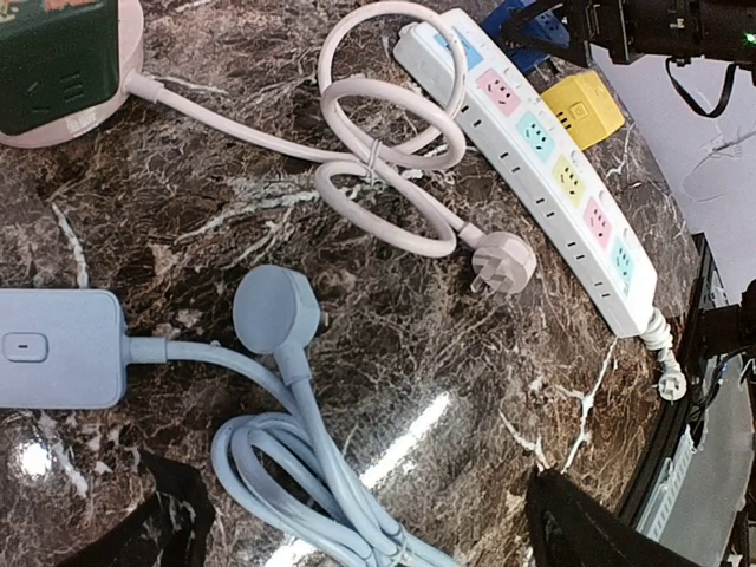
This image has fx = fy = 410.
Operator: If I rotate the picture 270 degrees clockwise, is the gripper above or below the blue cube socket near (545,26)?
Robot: Below
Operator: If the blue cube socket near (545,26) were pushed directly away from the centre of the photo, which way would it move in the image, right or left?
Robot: Right
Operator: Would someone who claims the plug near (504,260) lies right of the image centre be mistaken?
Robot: No
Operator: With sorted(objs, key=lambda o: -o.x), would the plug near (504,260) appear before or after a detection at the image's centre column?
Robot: Before
